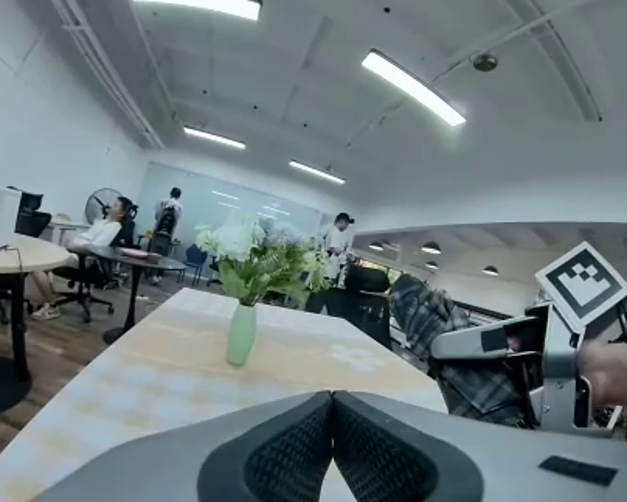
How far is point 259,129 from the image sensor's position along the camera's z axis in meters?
5.537

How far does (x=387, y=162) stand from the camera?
5655 millimetres

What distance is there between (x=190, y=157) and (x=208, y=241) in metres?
6.391

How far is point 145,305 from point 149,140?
406.4cm

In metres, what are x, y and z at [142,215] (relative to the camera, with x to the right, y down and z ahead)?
(-4.292, -0.984, 5.248)

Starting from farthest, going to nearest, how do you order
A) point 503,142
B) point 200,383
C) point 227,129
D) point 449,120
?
point 227,129 > point 503,142 > point 449,120 > point 200,383

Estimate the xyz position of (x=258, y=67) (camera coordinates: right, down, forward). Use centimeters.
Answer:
(-96.9, -318.3, 356.1)

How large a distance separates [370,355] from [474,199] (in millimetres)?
3930

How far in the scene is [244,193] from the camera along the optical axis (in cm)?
603.2

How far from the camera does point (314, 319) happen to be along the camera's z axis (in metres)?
1.038

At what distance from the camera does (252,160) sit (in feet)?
19.835

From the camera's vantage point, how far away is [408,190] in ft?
16.773

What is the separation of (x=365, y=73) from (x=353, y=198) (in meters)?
3.840

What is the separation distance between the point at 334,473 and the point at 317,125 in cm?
570.3

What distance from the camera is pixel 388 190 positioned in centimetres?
588.9

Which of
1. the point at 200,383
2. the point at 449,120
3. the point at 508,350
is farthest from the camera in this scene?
the point at 449,120

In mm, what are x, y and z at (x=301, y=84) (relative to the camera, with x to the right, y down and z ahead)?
(-236, -3000, 3849)

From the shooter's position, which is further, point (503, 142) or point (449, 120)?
point (503, 142)

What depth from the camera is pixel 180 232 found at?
5.551 meters

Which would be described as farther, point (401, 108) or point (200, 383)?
point (401, 108)

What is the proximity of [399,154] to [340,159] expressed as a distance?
165.2 cm

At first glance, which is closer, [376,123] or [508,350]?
[508,350]

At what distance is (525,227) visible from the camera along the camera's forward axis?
2724mm
